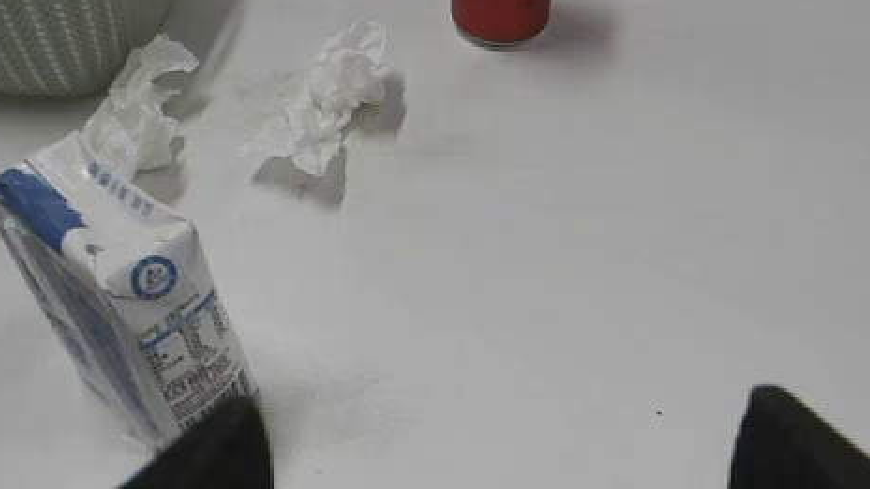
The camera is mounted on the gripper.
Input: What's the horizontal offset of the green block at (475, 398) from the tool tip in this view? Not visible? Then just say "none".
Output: none
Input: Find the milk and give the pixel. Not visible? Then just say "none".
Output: (122, 300)
